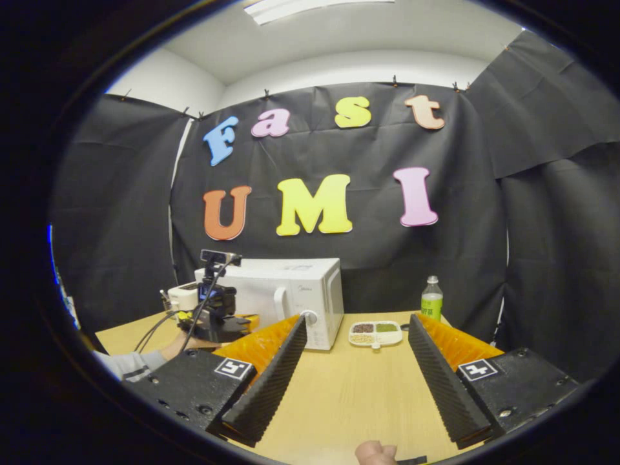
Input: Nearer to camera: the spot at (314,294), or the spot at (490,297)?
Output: The spot at (314,294)
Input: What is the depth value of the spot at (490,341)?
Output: 60.7 centimeters
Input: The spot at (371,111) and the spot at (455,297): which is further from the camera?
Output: The spot at (371,111)
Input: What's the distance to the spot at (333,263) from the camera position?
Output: 67.0 centimeters
